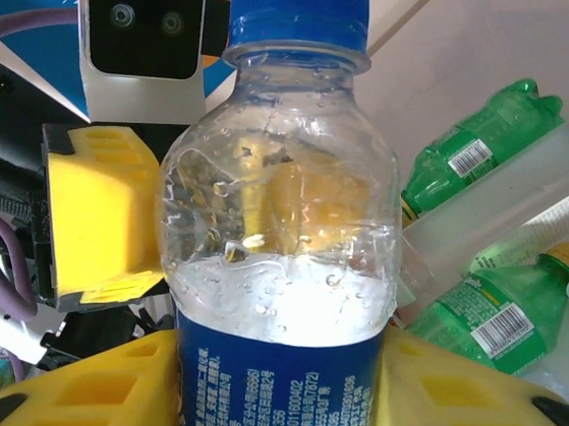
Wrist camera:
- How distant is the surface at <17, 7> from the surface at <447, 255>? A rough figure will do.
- 22 inches.
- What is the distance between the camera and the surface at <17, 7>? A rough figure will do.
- 18 inches.
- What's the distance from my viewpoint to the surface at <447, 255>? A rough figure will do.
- 11 inches.
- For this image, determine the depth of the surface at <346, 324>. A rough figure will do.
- 3 inches.
